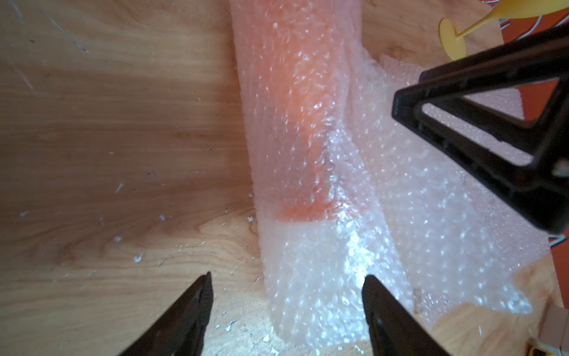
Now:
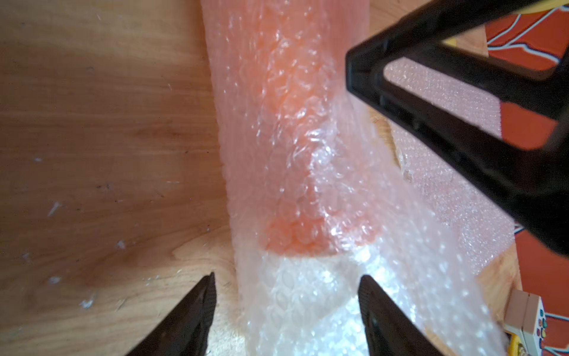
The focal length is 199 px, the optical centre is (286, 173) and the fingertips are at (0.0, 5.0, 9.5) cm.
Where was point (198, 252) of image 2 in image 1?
[217, 229]
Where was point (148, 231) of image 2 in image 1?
[181, 209]
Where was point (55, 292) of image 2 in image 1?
[118, 248]
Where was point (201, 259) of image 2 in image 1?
[220, 235]
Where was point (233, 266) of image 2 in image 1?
[246, 242]
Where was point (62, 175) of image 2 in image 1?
[125, 164]
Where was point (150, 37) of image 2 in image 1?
[186, 64]
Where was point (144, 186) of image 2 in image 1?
[179, 174]
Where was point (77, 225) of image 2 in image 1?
[133, 201]
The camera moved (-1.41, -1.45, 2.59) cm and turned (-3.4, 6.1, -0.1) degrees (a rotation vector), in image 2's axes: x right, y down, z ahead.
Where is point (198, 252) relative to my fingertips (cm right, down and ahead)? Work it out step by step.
Match in image 1: (217, 229)
Lens distortion: small
With the camera's turn undone = (217, 229) rotated by (3.4, -6.1, 0.1) degrees = (193, 218)
Shift in y = 218 - 252 = -34 px
Pixels from centre = 218 - 173 = 45 px
Depth = (focal length * move down - pixels from centre * move ahead) / shift = (199 * (-1.45) - 45 * 2.59) / (-34) = (-288.55 - 116.55) / (-34) = -405.1 / (-34) = 11.9 cm
Right of the camera ~ -5.3 cm
Down from the camera ~ 4.4 cm
From the fingertips = (right, down, depth) - fingertips = (-5.3, 4.4, 11.9) - (0.0, 5.0, 9.5) = (-5.3, -0.6, 2.4) cm
Would closing now pinch that exact spot? no
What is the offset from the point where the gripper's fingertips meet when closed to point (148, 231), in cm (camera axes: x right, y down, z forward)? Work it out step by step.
Match in image 1: (181, 209)
Lens distortion: small
With the camera's turn undone = (181, 209) rotated by (3.4, -6.1, 0.1) degrees = (153, 199)
Shift in y = 199 - 231 = -32 px
Pixels from centre = 199 - 173 = 26 px
Depth = (focal length * move down - pixels from centre * move ahead) / shift = (199 * (-1.45) - 26 * 2.59) / (-32) = (-288.55 - 67.34) / (-32) = -355.89 / (-32) = 11.1 cm
Right of the camera = (x - centre x) * depth / focal length = (148 - 286) * 11.1 / 199 = -7.7 cm
Down from the camera = (y - centre y) * depth / focal length = (231 - 173) * 11.1 / 199 = 3.2 cm
From the fingertips = (right, down, depth) - fingertips = (-7.7, 3.2, 11.1) - (0.0, 5.0, 9.5) = (-7.7, -1.8, 1.6) cm
Would closing now pinch that exact spot? no
